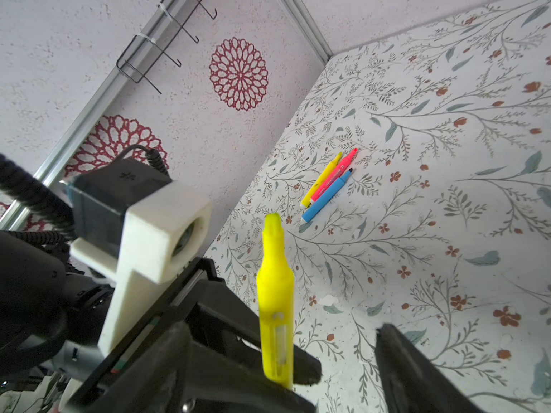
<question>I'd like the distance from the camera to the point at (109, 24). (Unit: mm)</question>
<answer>506 millimeters</answer>
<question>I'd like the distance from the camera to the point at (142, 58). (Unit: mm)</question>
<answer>522 millimeters</answer>
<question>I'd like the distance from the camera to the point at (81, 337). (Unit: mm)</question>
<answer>145 millimeters</answer>
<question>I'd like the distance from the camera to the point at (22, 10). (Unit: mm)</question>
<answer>446 millimeters</answer>
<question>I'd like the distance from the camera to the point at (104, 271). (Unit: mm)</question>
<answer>105 millimeters</answer>
